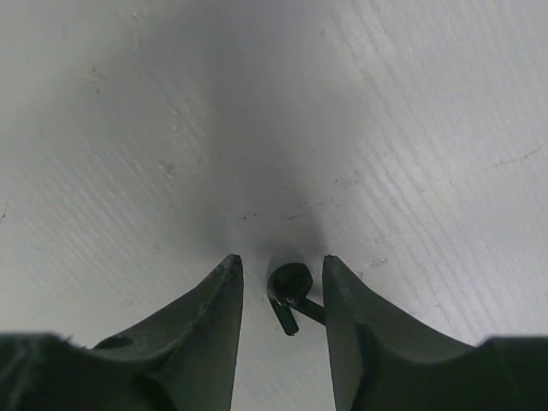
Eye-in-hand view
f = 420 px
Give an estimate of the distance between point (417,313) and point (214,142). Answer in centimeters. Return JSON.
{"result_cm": 10.4}
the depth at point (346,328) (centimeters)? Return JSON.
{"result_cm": 9.1}
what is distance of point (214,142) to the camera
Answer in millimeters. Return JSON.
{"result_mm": 140}
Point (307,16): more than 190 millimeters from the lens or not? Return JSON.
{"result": false}
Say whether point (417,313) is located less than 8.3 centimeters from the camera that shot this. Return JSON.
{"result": false}
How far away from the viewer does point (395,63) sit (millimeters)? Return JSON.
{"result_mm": 128}
